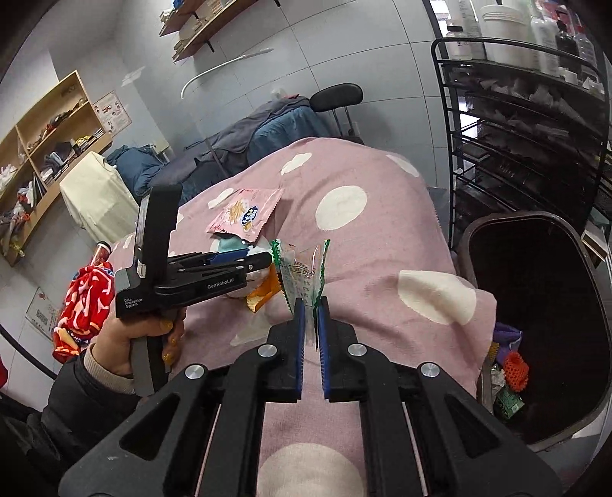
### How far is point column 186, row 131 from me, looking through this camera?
Around 2.076 m

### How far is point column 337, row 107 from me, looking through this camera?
Around 1.091 m

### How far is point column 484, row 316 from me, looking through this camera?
Around 0.141 m

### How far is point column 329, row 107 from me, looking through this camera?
Around 1.108 m

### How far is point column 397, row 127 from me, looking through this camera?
Around 1.121 m

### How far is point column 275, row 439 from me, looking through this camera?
Around 0.117 m

